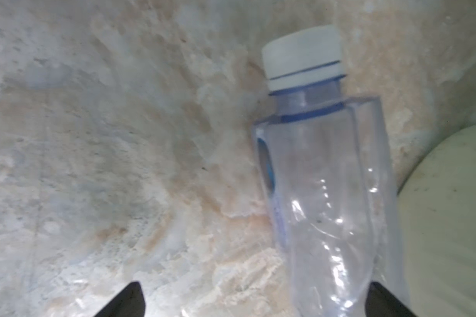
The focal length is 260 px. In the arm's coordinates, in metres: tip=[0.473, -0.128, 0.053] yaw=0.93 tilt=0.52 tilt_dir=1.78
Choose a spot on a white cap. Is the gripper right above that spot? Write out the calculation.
White cap: at (302, 58)
Spot straight below the gripper: (222, 245)
Gap right in the picture ≈ 0.029 m
Gap up in the picture ≈ 0.084 m
Picture right, in the arm's axes = (cos(yaw), sin(yaw)) = (cos(0.93), sin(0.93)) = (0.598, 0.802)
Picture up, in the arm's axes = (-sin(yaw), cos(yaw)) = (-0.802, 0.598)
Move = gap right × picture right + gap up × picture up = 0.029 × (0.598, 0.802) + 0.084 × (-0.802, 0.598) = (-0.050, 0.073) m
New position = tip + move = (0.473, -0.128) + (-0.050, 0.073) = (0.423, -0.055) m
Distance to move = √((-0.050)² + 0.073²) = 0.088 m
Lined up (within 0.02 m)? 0.088 ≥ 0.02, so no
